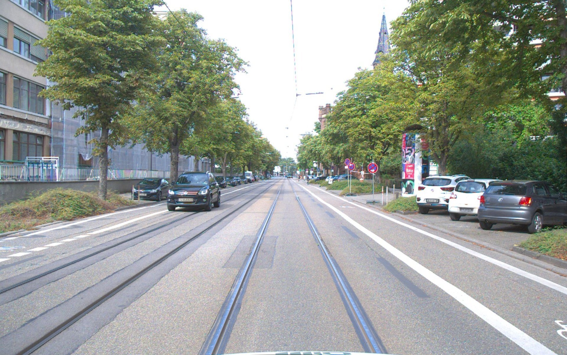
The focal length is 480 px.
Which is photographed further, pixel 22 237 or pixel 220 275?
pixel 22 237

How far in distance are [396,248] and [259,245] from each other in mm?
3009

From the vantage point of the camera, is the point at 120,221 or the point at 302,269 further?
the point at 120,221

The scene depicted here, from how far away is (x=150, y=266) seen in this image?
787cm

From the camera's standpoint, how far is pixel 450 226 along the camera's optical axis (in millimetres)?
15435

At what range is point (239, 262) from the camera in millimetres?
8396

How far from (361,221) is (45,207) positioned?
36.9ft

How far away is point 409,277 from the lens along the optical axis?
743 centimetres

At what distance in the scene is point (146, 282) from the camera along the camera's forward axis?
6.75m

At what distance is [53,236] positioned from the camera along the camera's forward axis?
486 inches

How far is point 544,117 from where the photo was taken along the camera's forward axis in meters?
16.7

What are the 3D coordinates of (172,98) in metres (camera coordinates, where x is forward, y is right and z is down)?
(32.28, -7.82, -4.91)

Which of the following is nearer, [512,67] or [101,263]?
[101,263]

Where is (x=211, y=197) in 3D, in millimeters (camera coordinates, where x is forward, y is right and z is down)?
(20640, -3341, 937)

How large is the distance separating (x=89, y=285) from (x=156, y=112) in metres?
26.4

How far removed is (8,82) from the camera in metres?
37.2

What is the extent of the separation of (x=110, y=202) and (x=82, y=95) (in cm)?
482

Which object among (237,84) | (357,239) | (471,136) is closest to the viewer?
(357,239)

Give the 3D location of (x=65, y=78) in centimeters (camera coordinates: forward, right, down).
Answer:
(2001, -934, -384)

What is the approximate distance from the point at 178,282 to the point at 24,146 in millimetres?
42939

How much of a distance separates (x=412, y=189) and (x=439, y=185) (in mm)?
7940

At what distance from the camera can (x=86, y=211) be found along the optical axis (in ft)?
60.5

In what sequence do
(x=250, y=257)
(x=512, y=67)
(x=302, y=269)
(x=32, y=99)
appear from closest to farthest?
(x=302, y=269), (x=250, y=257), (x=512, y=67), (x=32, y=99)
